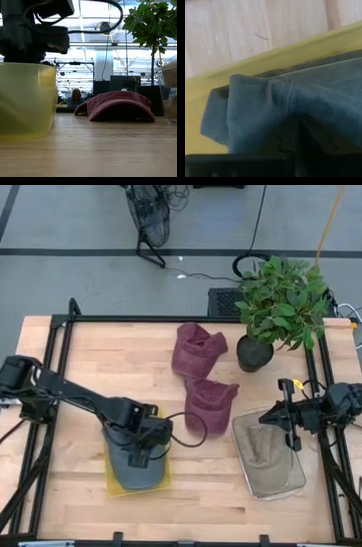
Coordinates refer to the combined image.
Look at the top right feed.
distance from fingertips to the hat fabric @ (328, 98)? 1.0 inches
